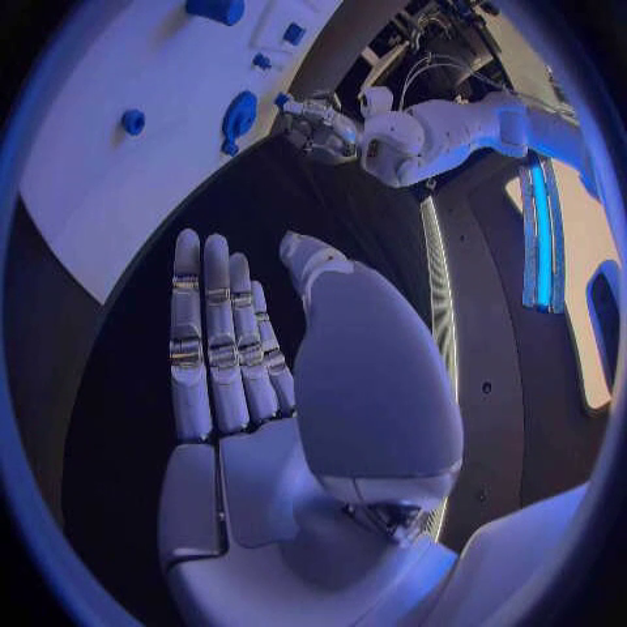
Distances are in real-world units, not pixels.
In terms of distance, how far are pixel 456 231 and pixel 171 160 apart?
232.0cm

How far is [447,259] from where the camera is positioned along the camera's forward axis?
1.506 metres

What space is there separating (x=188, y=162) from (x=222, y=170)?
0.365 feet

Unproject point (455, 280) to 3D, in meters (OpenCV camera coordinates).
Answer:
(1.446, -0.271, 1.372)

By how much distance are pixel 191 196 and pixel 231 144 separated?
87 mm

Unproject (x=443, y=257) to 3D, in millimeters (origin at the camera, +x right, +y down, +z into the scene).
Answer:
(1460, -489, 1543)

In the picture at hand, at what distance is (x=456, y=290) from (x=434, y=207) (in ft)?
3.654

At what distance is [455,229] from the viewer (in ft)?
4.903

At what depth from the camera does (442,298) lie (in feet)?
4.698

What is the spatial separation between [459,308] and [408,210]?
1001 mm

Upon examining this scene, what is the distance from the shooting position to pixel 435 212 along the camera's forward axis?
5.899 feet

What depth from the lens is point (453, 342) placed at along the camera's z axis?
3.985 feet

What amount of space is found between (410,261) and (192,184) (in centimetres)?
163.3

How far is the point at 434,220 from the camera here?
5.838 ft

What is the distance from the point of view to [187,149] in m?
0.140

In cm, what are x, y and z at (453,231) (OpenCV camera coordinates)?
(163.9, -74.5, 150.5)

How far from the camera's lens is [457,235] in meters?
1.447

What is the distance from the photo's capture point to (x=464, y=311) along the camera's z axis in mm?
1212
